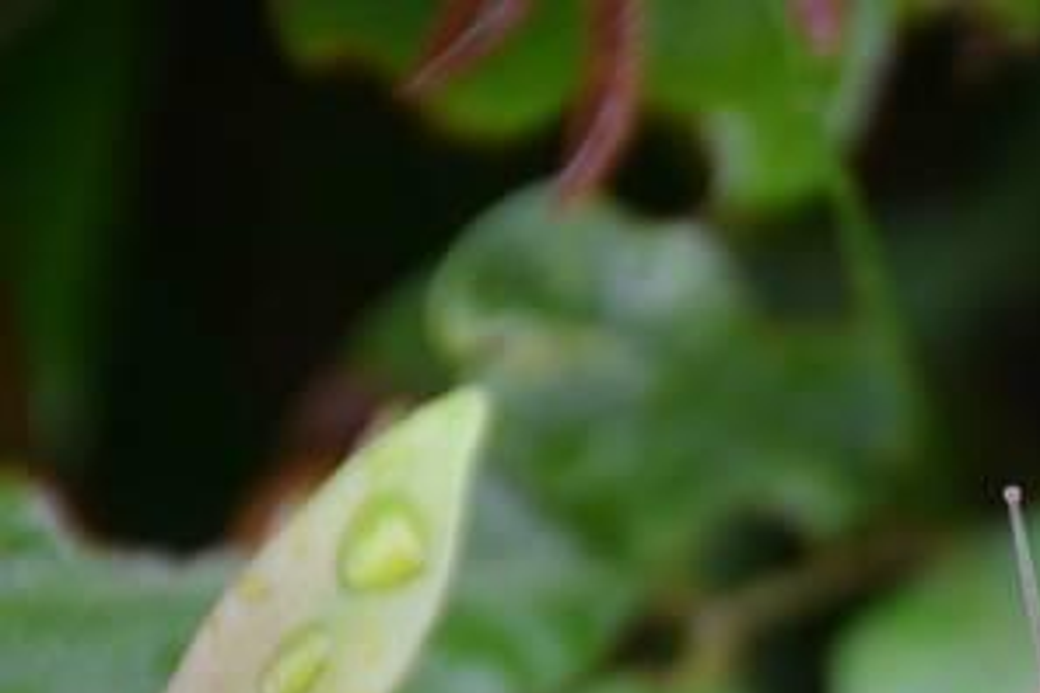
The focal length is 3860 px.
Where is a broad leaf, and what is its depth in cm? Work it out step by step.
Position in the image: (660, 383)
Edge pixels: (435, 278), (880, 488)
Apparent size = sqrt((880 - 435)^2 + (488 - 278)^2) = 492 px
Actual size: about 3.2 cm
Distance = focal length * actual size / apparent size = 3860 * 3.2 / 492 = 25.1 cm
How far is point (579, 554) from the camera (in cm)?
24.7
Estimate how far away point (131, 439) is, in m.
0.29
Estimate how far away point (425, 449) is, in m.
0.20
